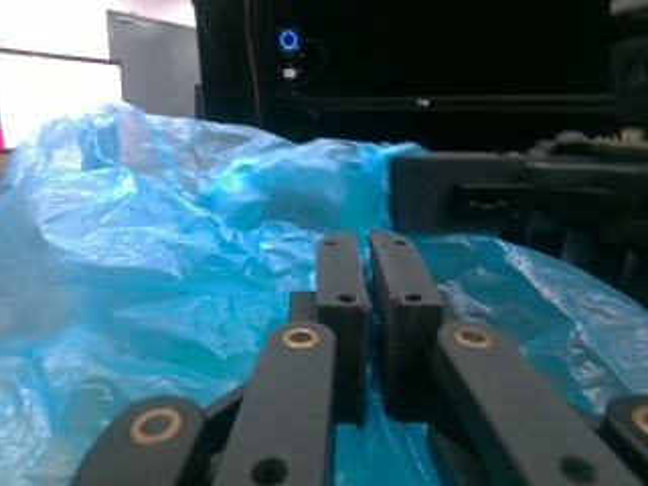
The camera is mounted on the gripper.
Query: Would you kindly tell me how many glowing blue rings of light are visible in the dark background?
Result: There is one glowing blue ring of light in the dark background.
Query: What's the depth of the point at (448, 146) in this frame in m? Leave out the unit.
Result: 1.216
Query: From this vantage point, how far off is the bag near (140, 272) in m? Leave out the unit.
Result: 0.129
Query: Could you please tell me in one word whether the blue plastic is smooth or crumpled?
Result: Crumpled
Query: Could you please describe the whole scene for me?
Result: A dark gray two-fingered gripper reaches forward over a large sheet or bag of translucent blue plastic. Another dark piece of equipment is on the right, and behind it is a black area with a small glowing blue light. At the upper left, there is a bright white panel and a gray door.
